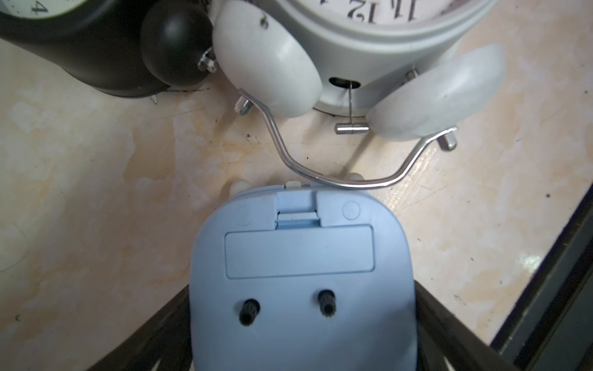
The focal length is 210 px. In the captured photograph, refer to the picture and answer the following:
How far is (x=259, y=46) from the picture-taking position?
0.073 metres

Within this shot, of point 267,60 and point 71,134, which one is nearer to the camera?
point 267,60

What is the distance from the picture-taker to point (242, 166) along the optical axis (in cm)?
12.1

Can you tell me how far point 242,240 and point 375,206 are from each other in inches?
2.14

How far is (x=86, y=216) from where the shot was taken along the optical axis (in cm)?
12.0

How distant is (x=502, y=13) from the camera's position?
124 mm

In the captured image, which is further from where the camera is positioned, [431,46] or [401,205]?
[401,205]

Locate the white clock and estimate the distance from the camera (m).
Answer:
(369, 55), 0.080 m

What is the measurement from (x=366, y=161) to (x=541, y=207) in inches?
4.16

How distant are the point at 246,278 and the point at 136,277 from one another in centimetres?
8.6

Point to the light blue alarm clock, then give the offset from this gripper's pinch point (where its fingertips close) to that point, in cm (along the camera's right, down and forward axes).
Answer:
[301,273], offset (0.1, -1.6, -1.5)

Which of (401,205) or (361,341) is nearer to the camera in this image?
(361,341)

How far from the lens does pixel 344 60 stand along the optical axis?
84mm

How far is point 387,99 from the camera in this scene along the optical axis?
3.30 inches

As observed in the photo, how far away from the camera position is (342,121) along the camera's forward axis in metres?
0.121

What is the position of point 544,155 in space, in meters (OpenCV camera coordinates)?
(0.145, -0.012, 0.122)

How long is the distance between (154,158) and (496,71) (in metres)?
0.161

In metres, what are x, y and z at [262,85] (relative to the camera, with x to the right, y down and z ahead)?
(-0.014, -0.034, 0.081)

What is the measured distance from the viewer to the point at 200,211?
0.396 feet
